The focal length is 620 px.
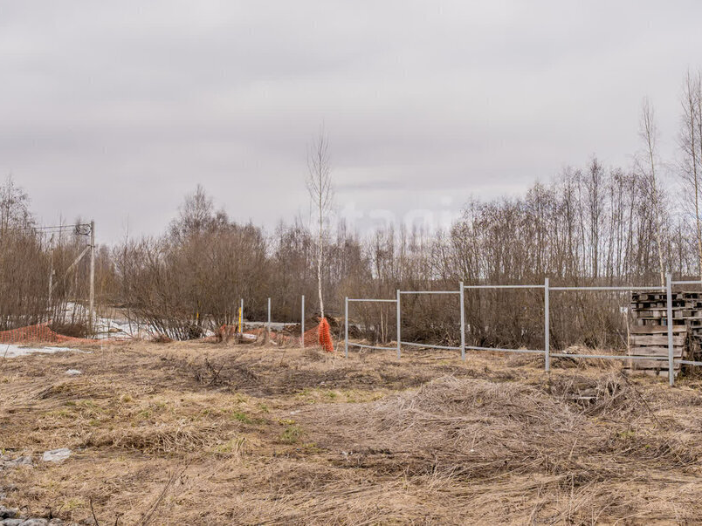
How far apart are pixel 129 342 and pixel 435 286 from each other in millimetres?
10338

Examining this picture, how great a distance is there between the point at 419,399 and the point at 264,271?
17.8 m

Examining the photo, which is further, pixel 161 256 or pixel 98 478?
pixel 161 256

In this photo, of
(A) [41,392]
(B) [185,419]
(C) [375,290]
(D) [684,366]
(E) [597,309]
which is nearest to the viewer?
(B) [185,419]

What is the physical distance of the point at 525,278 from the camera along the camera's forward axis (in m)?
19.1

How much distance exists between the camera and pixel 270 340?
19.0 meters

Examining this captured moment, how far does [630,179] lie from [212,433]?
28.3 metres

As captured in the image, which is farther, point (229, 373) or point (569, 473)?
point (229, 373)

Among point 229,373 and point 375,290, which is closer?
point 229,373

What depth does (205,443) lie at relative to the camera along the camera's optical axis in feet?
20.4

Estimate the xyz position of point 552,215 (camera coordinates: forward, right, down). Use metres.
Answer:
(22.78, 7.57, -1.80)

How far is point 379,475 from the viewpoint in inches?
200

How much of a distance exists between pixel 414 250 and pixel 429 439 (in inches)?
659

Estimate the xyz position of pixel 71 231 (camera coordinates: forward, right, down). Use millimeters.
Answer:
(24591, -10910, -1225)

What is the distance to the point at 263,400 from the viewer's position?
8805 millimetres

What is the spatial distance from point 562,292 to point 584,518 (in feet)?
47.8

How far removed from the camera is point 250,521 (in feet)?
13.3

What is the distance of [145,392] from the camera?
30.7 ft

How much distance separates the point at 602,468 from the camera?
493cm

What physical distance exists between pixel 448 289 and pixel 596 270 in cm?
797

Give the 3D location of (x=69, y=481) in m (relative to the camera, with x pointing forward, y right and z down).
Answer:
(5.11, -2.28, 1.77)

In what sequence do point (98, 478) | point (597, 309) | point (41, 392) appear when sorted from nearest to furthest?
point (98, 478), point (41, 392), point (597, 309)

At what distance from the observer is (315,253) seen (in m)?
50.9
